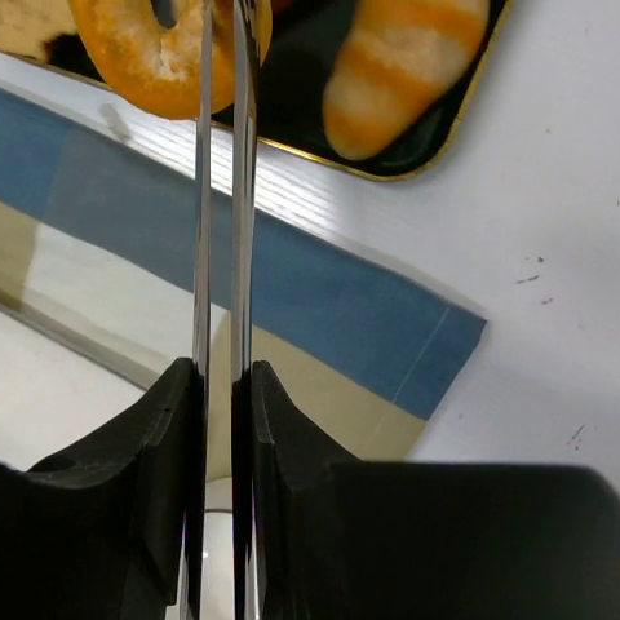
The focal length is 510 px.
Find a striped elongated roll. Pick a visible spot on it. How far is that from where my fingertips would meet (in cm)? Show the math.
Where the fingertips would meet: at (222, 371), depth ≈ 14.9 cm
Striped elongated roll: at (404, 70), depth ≈ 23.3 cm
Forward = object depth − fingertip depth = 23.3 − 14.9 = 8.4 cm
Right of the fingertips ≈ 8.1 cm
Down from the fingertips ≈ -12.8 cm
Straight-line distance = √(forward² + right² + down²) = √(8.4² + 8.1² + (-12.8)²) = 17.3 cm
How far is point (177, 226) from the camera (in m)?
0.304
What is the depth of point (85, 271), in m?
0.331
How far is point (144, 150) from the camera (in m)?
0.315
